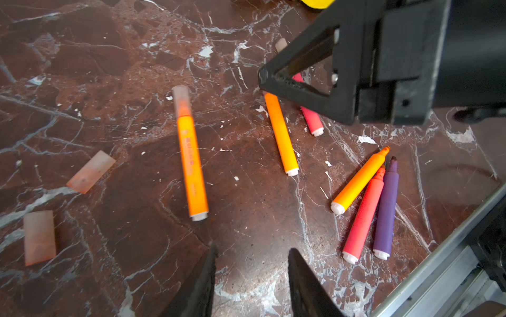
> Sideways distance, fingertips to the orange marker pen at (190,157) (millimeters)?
left 59
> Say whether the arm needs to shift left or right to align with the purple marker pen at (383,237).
right
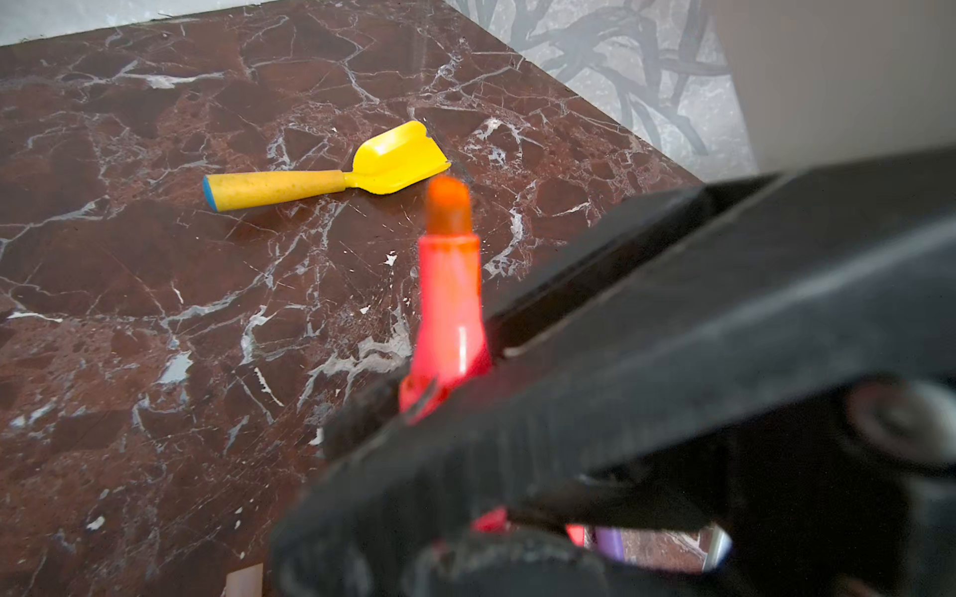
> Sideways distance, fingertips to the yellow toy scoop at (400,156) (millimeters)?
left 72
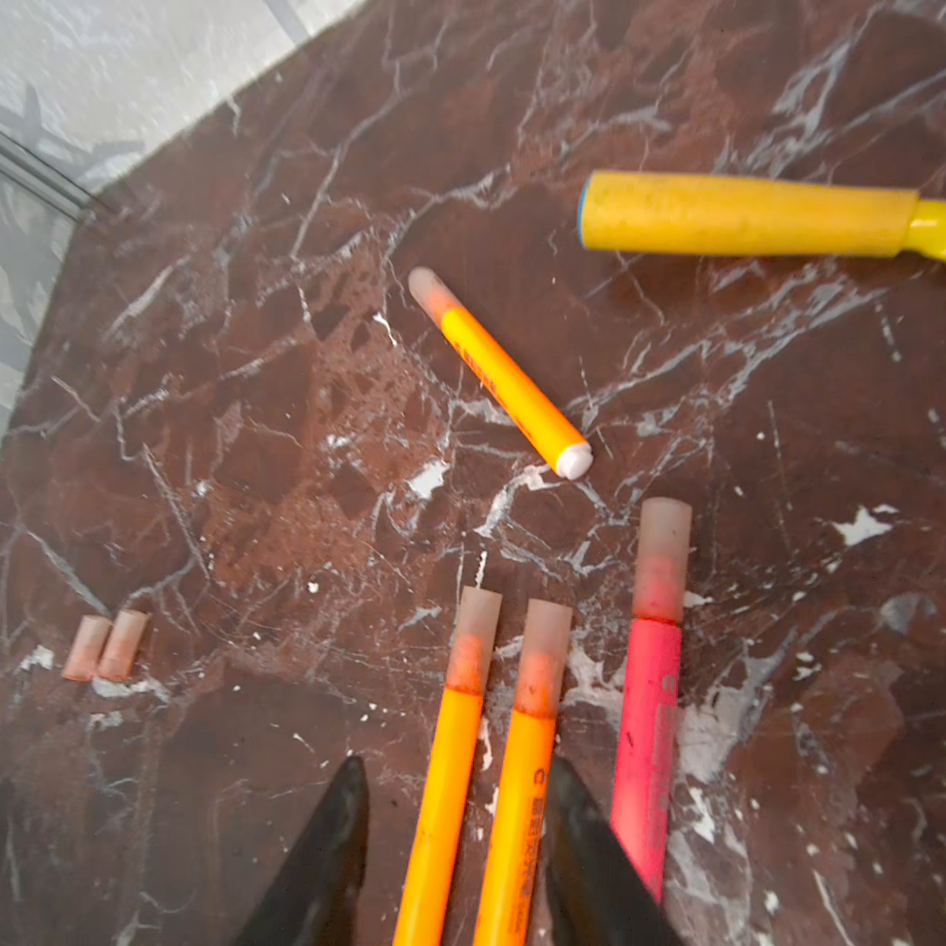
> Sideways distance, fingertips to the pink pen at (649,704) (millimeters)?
right 61
